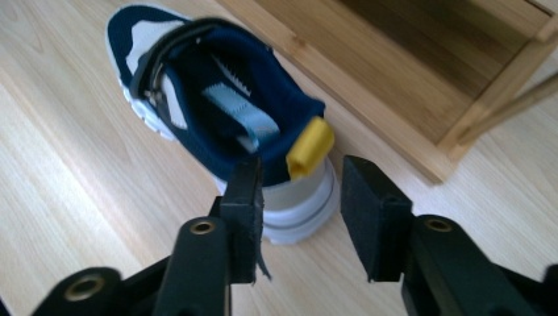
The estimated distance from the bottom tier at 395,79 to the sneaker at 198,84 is 17 centimetres.
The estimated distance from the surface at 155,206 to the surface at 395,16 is 27 centimetres.
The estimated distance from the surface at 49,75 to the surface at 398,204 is 31 centimetres.
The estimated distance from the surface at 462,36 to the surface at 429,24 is 3 centimetres.
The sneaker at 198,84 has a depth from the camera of 15 centimetres.
